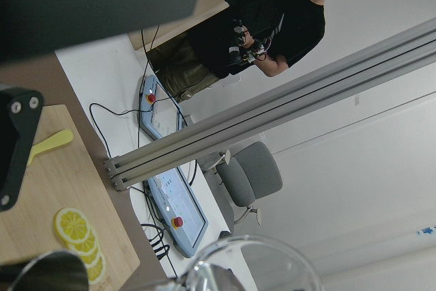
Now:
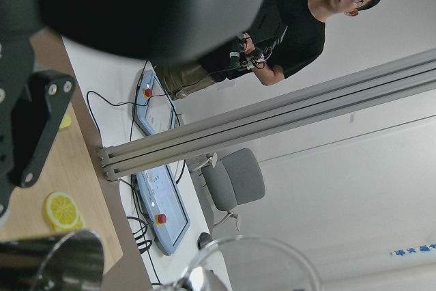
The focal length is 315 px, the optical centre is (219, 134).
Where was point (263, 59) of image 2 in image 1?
[263, 50]
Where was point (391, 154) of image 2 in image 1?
[407, 131]
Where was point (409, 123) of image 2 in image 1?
[423, 98]
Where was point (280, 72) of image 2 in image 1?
[283, 62]
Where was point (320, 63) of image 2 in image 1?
[324, 47]
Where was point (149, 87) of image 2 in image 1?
[151, 92]
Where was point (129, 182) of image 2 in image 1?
[141, 189]
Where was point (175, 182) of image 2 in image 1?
[188, 183]
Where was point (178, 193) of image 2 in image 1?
[193, 195]
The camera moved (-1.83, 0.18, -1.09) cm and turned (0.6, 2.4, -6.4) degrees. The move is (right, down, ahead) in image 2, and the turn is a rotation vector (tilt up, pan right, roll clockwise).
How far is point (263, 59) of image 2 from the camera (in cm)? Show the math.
Same point in image 1: (263, 50)
Lens distortion: small
With the camera's turn undone = (263, 50) rotated by (-0.6, -2.4, 6.4) degrees = (258, 59)
Parallax in x = 258 - 263 = -5 px, too small to triangulate
Depth by eye ~ 122.2 cm
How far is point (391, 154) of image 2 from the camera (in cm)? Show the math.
Same point in image 1: (407, 131)
Lens distortion: small
With the camera's turn undone = (407, 131) rotated by (-0.6, -2.4, 6.4) degrees = (389, 154)
Parallax in x = 389 - 391 = -2 px, too small to triangulate
Depth by eye ~ 234.9 cm
